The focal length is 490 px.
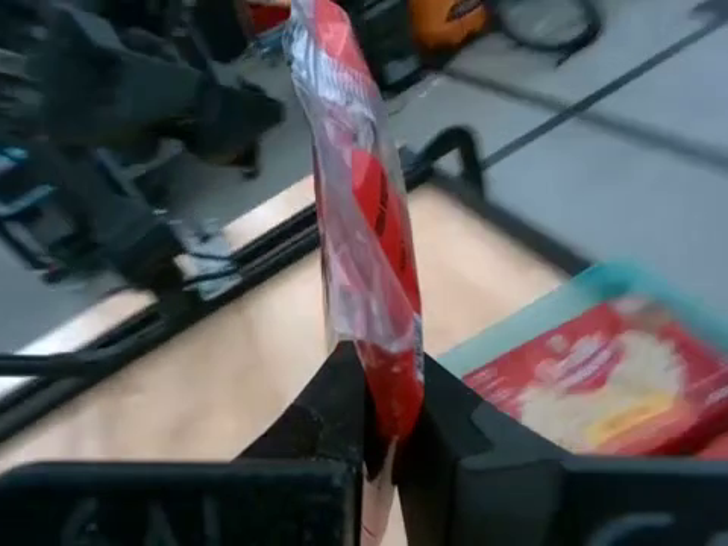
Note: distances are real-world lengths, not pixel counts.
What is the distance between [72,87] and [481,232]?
17.39 inches

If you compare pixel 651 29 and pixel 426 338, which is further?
pixel 651 29

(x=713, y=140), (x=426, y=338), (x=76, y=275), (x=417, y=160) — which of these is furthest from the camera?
(x=76, y=275)

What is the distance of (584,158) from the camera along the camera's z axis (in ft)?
6.321

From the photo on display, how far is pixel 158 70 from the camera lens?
0.662 feet

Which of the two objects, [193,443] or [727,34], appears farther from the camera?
[727,34]

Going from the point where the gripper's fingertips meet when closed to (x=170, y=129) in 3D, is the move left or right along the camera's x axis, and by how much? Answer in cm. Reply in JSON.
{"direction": "left", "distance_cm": 11.3}

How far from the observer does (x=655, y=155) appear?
5.939 ft

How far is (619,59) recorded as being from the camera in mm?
2318

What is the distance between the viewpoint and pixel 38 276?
2.498 metres

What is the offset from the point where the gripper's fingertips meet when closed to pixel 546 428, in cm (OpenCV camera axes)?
(12.2, 8.5, 23.1)

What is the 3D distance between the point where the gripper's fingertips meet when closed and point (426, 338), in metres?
0.381

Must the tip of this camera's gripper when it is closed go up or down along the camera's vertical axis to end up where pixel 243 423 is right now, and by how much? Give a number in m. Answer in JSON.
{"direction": "down", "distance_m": 0.132}

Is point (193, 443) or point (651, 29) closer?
point (193, 443)

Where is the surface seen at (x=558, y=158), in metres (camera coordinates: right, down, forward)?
(0.749, -0.444, 1.978)

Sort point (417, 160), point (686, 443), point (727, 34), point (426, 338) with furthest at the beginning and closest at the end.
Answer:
point (727, 34)
point (417, 160)
point (426, 338)
point (686, 443)

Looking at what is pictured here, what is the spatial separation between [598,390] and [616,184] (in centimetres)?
163.5

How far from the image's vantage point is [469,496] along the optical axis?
55 mm

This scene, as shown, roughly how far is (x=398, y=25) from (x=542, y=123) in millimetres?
1088

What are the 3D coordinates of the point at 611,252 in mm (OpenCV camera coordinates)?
(753, -62, 1572)

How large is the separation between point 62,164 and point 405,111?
7.836ft

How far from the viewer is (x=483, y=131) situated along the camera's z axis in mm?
2291

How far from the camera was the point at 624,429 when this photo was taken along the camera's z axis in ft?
1.077

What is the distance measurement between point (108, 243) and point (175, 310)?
0.124 meters

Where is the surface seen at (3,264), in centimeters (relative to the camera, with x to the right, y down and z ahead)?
(-232.3, -5.5, 292.5)

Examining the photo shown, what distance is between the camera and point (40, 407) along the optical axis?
1.918ft

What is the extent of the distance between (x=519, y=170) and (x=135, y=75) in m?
1.964
